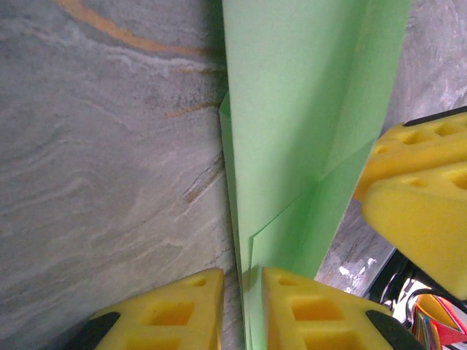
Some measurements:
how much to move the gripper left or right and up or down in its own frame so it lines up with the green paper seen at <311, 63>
Right by 0.021 metres / up by 0.065 metres
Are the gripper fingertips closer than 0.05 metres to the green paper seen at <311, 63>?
Nope
